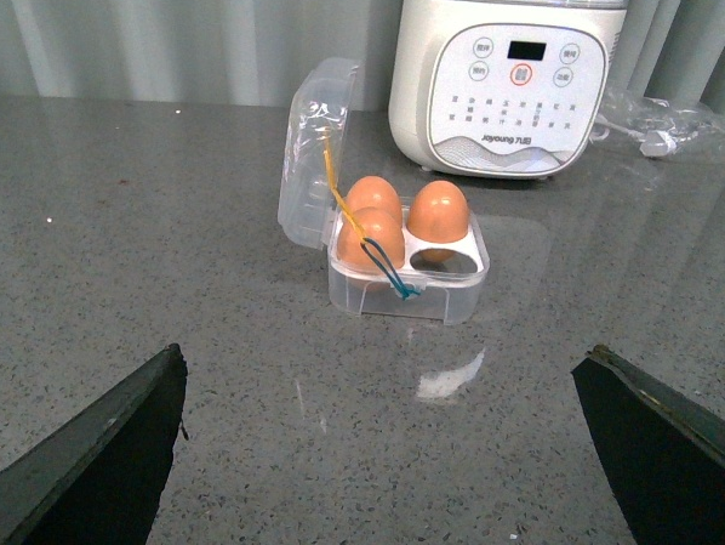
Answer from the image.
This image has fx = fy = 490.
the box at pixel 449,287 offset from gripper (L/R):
right by 2.3 in
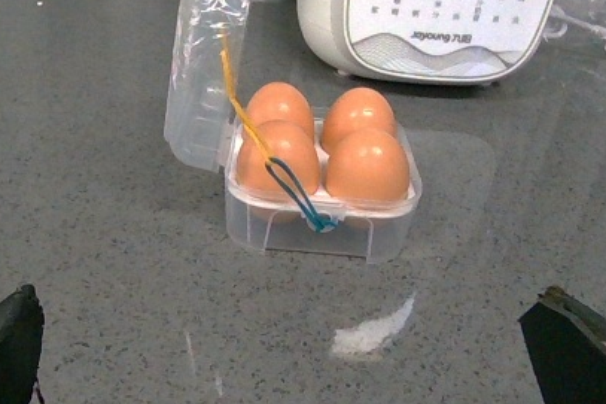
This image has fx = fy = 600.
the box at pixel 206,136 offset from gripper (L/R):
left by 0.8 in
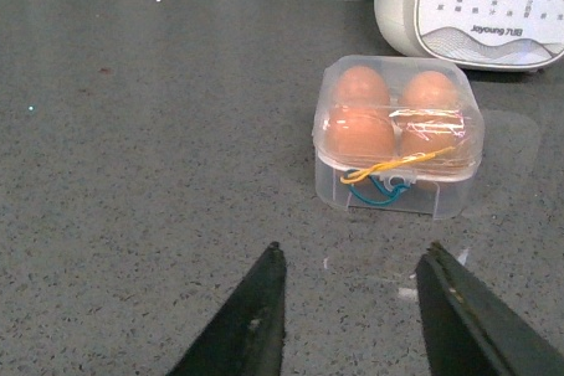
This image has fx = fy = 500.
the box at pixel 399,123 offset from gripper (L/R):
right by 1.9 in
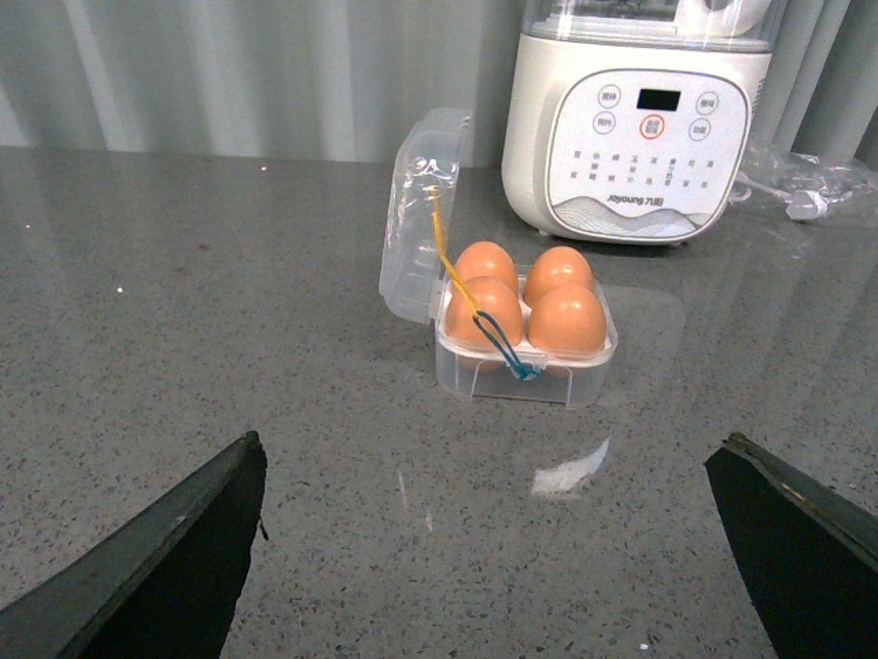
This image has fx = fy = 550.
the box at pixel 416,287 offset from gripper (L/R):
left by 0.8 in
